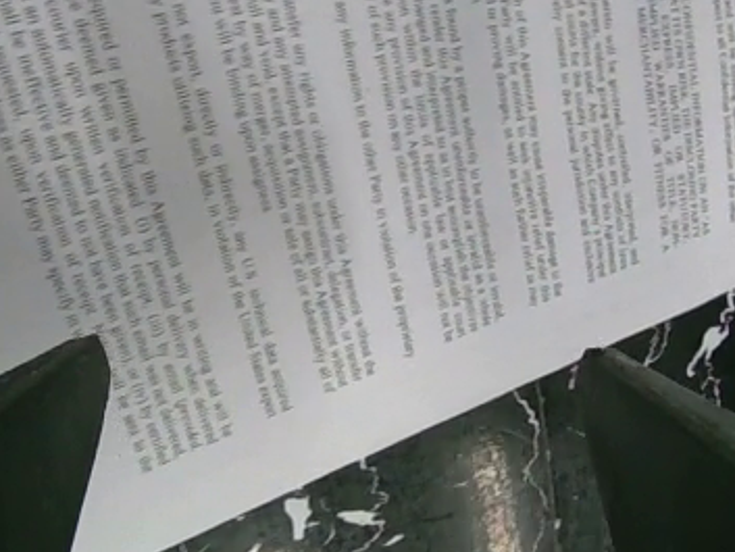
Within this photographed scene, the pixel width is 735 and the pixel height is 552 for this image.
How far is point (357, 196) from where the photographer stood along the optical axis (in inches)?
8.24

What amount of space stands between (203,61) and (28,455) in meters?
0.102

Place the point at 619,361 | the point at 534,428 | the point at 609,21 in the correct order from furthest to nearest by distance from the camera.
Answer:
the point at 534,428 → the point at 609,21 → the point at 619,361

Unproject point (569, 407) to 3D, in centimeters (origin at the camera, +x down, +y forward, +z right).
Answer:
(4.3, 26.8, 6.6)

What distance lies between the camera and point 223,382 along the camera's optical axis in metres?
0.207

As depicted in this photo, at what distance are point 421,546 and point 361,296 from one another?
89mm

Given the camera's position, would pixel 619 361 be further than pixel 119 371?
No

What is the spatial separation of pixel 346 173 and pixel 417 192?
0.072 feet

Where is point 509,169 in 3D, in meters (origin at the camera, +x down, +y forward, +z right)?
(-0.030, 0.228, 0.040)

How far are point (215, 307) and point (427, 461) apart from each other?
87mm

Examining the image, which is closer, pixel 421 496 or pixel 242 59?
pixel 242 59

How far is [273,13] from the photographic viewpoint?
18.6cm

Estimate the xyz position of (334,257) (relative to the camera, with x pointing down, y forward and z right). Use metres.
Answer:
(-0.005, 0.211, -0.009)

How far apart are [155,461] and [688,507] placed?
139 millimetres

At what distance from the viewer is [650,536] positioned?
117mm

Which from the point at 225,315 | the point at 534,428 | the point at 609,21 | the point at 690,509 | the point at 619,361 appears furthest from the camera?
the point at 534,428

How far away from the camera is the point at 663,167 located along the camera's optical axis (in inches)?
10.02

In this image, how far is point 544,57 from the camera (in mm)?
223

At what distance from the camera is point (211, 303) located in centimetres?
19.9

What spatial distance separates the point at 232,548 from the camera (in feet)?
0.733

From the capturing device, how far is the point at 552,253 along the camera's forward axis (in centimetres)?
24.4

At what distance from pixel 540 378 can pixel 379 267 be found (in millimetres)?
73

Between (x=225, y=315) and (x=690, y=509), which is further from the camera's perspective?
(x=225, y=315)
